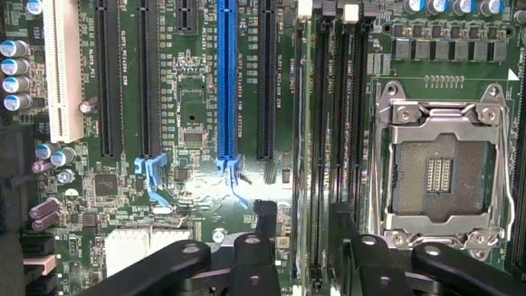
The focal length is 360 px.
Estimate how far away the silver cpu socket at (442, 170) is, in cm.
19.9
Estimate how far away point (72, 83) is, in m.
0.18
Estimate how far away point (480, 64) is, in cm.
19.3
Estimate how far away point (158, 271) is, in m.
0.09
